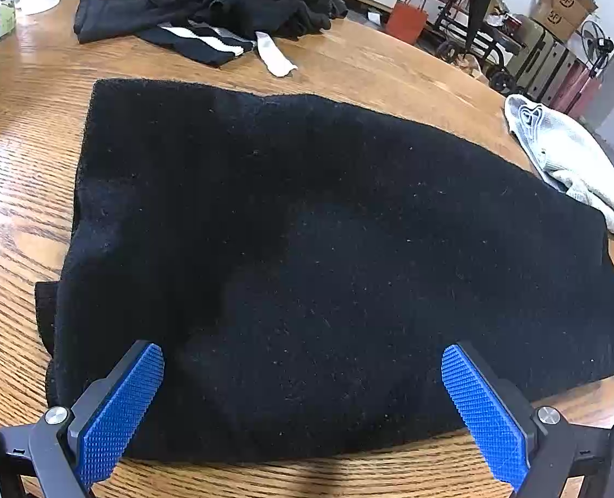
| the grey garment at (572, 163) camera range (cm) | 37 |
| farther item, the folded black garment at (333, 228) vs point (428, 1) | point (428, 1) |
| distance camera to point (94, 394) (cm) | 7 |
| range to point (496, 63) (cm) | 177 |
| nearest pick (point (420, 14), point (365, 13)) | point (420, 14) |
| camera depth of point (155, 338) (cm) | 12 |
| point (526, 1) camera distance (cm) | 169 |
